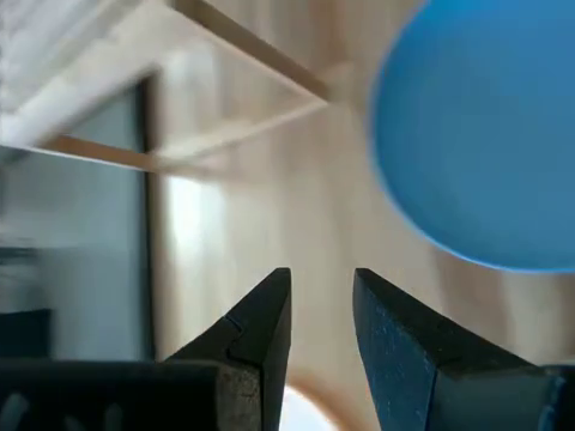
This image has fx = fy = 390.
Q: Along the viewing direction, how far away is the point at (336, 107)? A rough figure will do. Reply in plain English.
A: About 33 cm.
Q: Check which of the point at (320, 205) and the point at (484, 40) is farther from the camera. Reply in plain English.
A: I think the point at (320, 205).
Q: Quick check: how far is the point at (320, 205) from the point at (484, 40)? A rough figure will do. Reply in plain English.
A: Roughly 17 cm.
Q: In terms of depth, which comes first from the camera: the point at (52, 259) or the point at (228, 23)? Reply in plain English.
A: Pretty sure it's the point at (228, 23).
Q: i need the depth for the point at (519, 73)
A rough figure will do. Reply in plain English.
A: Somewhere near 25 cm.
